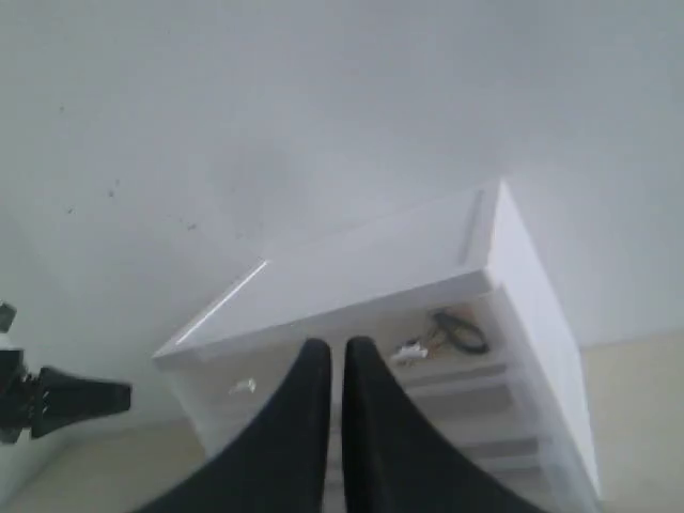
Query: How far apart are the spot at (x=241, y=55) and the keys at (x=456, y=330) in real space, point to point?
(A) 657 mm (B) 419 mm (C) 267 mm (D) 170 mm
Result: B
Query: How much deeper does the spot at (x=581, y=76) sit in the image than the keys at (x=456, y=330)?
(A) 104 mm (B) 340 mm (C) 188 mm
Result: A
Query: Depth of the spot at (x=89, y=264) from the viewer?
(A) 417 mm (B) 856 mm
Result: B
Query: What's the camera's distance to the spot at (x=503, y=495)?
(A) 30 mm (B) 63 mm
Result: B
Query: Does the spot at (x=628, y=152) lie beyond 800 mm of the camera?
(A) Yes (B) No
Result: B
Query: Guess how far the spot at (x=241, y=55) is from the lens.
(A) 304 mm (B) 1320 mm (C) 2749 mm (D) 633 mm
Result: D
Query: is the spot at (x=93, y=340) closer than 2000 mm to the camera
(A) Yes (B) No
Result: A
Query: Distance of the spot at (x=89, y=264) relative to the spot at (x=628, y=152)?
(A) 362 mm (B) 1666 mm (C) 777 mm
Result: C
